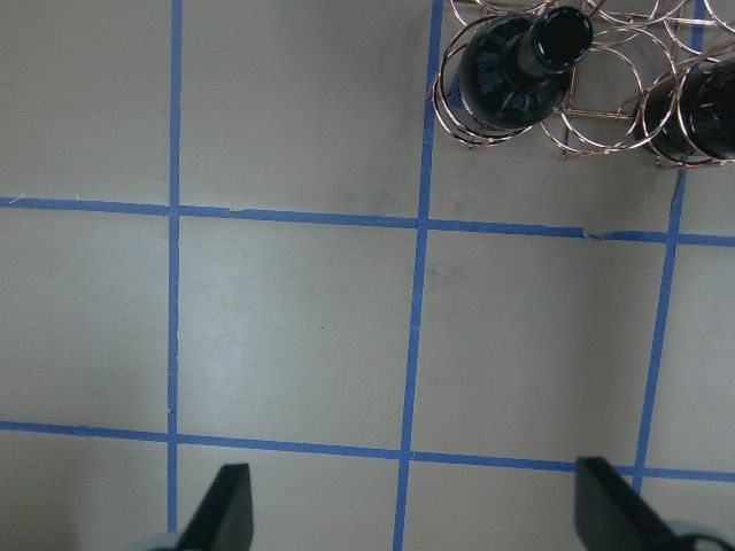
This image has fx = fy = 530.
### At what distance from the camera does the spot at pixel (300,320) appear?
53.3 cm

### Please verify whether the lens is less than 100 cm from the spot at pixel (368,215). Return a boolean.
True

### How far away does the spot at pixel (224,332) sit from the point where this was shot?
53.8 cm

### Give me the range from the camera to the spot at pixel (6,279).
54.1 cm

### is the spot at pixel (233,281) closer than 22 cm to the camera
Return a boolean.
False

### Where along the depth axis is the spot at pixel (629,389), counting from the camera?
52.8 cm

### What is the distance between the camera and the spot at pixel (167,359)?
54.6 cm

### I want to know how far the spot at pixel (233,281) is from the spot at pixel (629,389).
40.9 cm

